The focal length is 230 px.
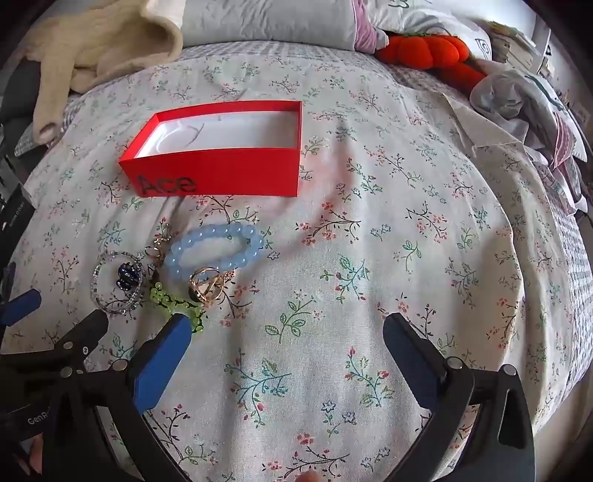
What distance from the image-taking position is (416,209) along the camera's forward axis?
0.715 ft

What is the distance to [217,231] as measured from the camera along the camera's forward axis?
190 millimetres

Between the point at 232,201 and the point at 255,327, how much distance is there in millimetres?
120

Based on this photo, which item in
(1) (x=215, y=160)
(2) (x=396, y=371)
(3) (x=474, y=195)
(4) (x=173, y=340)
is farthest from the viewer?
(3) (x=474, y=195)

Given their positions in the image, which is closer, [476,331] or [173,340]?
[173,340]

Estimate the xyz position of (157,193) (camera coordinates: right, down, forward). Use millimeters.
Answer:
(-144, -62, 212)

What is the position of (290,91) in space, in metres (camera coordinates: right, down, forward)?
(0.001, -0.303, 0.357)

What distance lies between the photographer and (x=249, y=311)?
0.16 meters

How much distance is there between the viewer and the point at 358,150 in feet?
0.83

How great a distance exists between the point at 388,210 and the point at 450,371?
186 mm

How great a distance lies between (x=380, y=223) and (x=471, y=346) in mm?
152

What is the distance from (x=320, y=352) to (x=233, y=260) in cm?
9.9

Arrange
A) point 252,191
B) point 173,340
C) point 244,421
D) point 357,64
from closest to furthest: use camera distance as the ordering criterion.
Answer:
point 173,340
point 244,421
point 252,191
point 357,64

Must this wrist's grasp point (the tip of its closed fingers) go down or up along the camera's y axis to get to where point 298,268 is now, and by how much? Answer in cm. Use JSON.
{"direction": "up", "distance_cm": 2.3}

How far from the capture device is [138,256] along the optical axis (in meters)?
0.19

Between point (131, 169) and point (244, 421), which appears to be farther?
point (131, 169)

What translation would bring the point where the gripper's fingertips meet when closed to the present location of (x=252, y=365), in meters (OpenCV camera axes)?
(-0.026, 0.041, 0.009)

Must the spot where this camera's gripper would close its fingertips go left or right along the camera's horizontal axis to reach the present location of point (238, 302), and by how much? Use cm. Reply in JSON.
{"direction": "left", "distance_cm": 4.0}

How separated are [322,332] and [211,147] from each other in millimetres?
196

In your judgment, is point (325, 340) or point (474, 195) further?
point (474, 195)

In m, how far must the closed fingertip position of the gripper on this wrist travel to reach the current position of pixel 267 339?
0.04

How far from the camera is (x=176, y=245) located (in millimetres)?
177

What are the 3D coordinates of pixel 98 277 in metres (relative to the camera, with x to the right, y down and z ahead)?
(-0.193, 0.027, 0.168)

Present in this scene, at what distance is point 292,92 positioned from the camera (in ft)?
1.17

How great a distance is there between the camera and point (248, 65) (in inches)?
13.86

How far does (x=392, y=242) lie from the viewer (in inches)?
7.76

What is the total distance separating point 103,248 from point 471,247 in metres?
0.41
